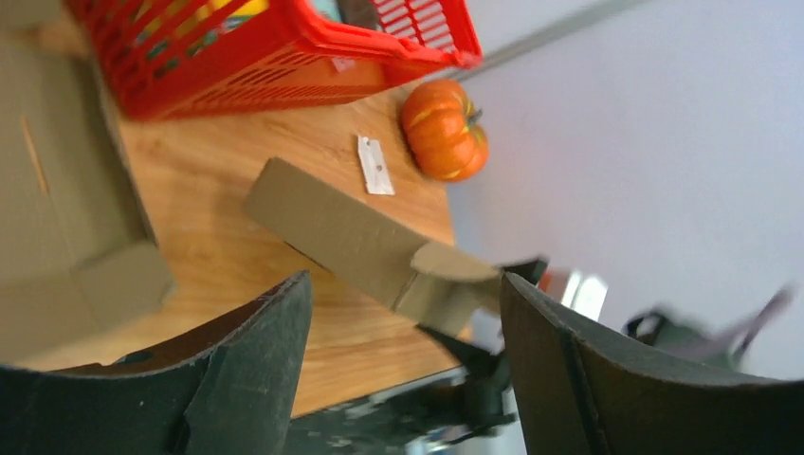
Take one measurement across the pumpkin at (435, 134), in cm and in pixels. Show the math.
Real span ~ 15.6 cm
Edge pixels: (409, 144), (478, 118)
Apparent span = sqrt((478 - 409)**2 + (144 - 118)**2) = 74 px
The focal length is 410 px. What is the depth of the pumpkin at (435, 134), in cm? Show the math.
Depth = focal length * real span / apparent span = 410 * 15.6 / 74 = 86.4 cm
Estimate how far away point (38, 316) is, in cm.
28.5
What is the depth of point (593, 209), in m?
0.895
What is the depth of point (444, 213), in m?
0.927
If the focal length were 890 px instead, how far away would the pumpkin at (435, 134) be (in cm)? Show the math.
Depth = focal length * real span / apparent span = 890 * 15.6 / 74 = 187.6 cm
